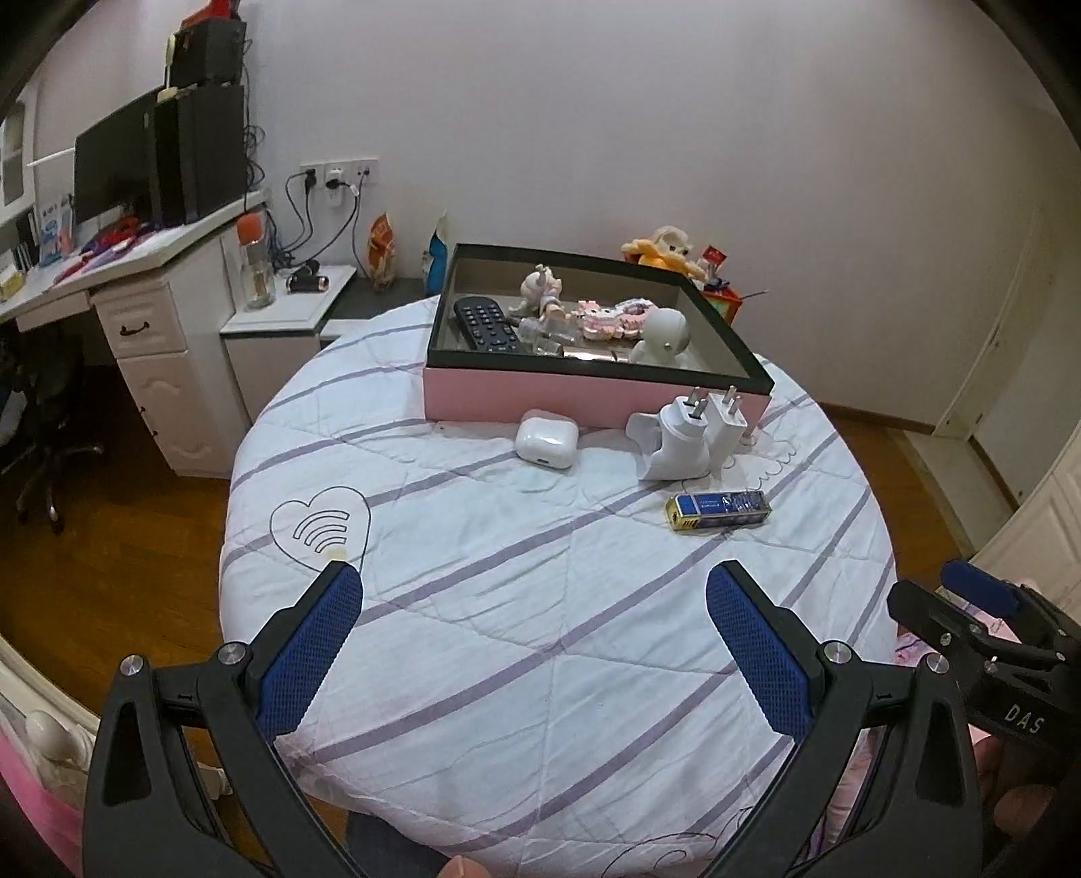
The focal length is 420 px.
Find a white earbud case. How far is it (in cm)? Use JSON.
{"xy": [545, 438], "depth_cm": 28.2}
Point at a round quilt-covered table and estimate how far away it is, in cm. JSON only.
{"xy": [540, 608], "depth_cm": 21.0}
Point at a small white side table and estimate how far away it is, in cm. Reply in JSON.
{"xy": [290, 303], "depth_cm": 94.4}
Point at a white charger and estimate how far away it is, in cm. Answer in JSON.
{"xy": [730, 421], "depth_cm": 27.9}
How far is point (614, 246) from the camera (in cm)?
119.0
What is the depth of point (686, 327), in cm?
33.7
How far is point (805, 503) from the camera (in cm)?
29.1
